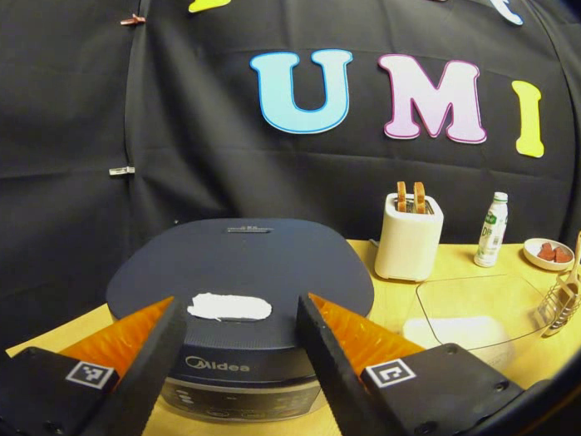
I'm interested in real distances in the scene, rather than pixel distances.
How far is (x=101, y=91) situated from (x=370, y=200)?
1.013 m

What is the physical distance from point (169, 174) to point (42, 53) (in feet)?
2.273

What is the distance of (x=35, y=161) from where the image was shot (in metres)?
0.489

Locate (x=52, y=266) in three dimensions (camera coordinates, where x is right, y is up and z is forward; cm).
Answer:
(-74.8, -21.0, 58.8)

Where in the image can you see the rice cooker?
(241,259)

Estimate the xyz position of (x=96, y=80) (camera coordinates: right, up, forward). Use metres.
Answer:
(-0.657, 0.540, 0.618)

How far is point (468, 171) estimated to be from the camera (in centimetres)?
71.2

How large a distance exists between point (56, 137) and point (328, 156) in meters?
0.866

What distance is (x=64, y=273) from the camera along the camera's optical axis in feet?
2.070

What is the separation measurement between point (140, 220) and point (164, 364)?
39.11 inches

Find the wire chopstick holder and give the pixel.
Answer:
[561,298]

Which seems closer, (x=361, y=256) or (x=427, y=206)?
(x=427, y=206)

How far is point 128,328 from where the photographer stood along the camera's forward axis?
98 mm

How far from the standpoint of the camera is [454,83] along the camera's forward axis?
0.635 m

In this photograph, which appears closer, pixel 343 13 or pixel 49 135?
pixel 49 135

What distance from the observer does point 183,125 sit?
800 millimetres

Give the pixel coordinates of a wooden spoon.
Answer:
(578, 255)

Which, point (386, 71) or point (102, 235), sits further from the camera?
point (102, 235)

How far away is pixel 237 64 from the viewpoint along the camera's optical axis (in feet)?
2.336

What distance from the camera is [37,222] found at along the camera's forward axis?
0.529 meters
